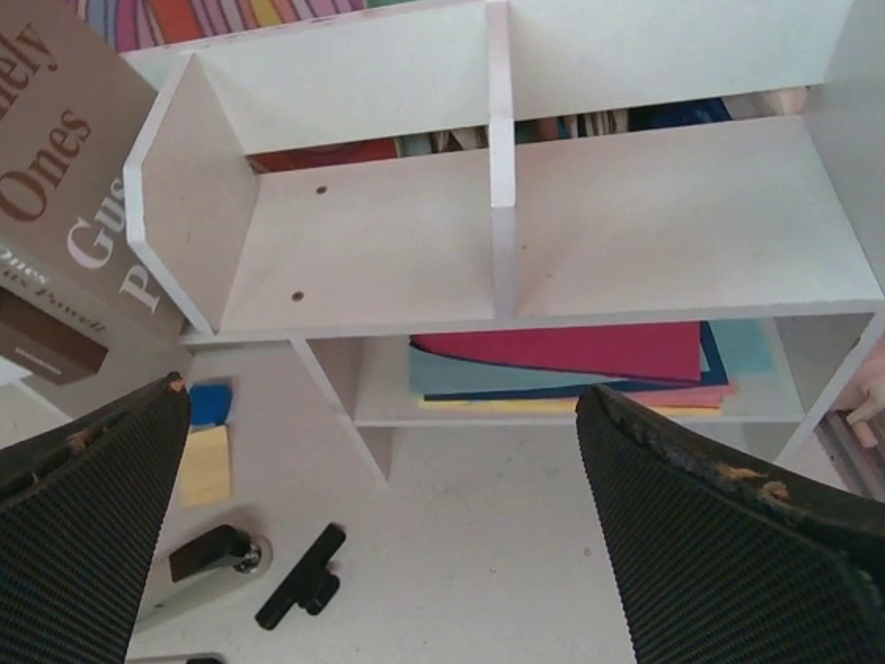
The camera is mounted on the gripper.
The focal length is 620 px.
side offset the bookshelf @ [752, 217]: 20.7 cm to the right
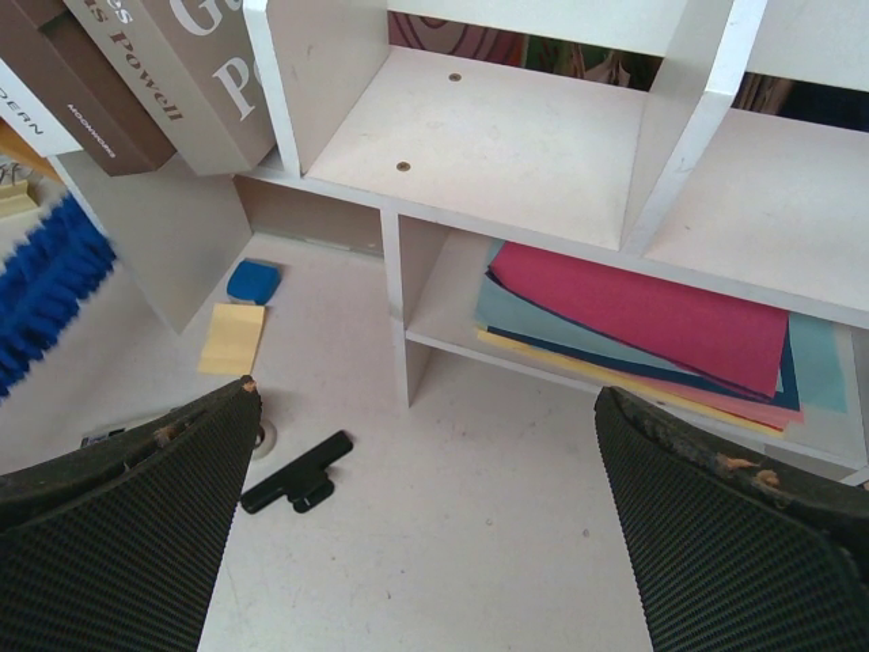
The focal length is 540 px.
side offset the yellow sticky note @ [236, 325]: 19.6 cm to the left
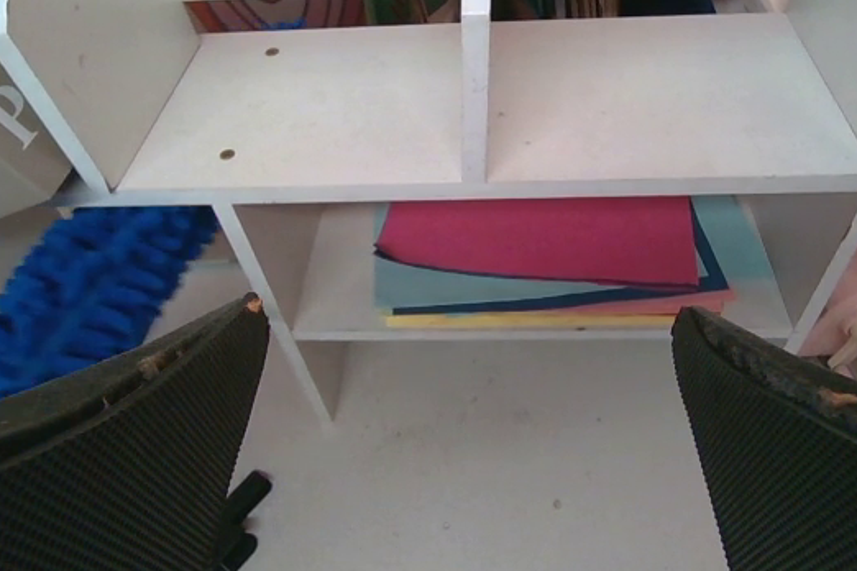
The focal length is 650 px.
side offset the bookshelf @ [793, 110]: 16.3 cm to the right
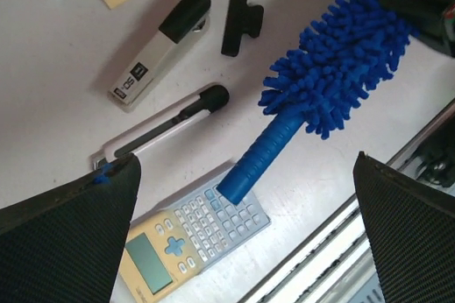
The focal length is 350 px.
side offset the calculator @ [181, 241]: 7.0 cm to the left
